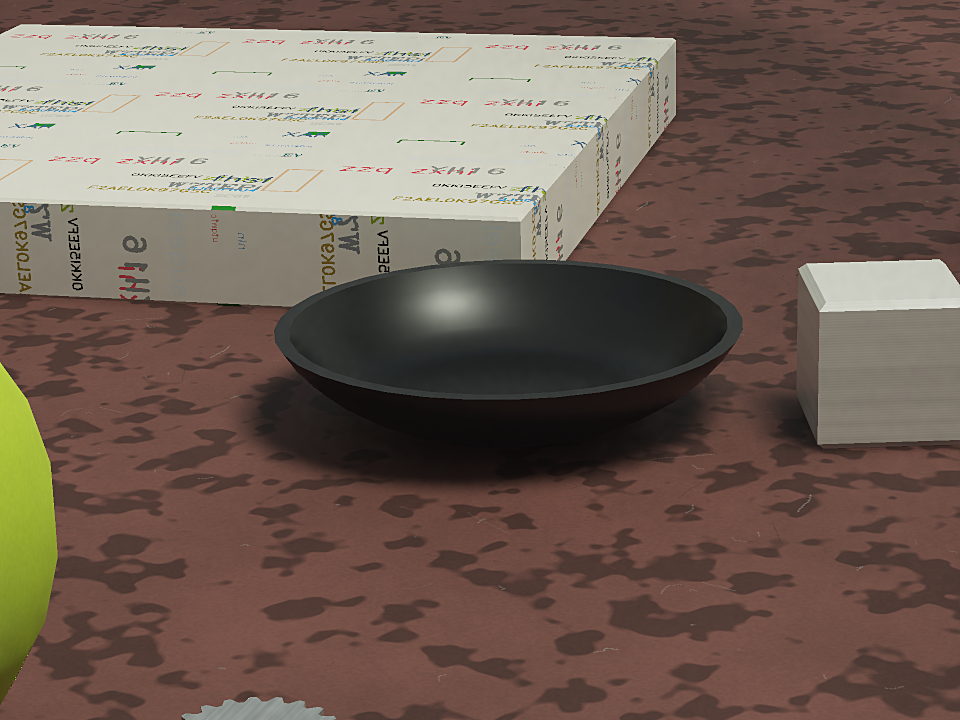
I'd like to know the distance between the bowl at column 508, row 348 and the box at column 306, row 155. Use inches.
4
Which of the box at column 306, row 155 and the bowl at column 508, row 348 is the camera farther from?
box
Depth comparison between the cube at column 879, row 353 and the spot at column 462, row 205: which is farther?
spot at column 462, row 205
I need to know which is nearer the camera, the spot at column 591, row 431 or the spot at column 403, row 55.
spot at column 591, row 431
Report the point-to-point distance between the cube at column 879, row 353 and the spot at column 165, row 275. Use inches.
7
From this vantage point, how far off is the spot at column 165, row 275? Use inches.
24
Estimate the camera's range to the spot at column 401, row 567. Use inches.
18
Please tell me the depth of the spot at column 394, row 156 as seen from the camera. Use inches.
25
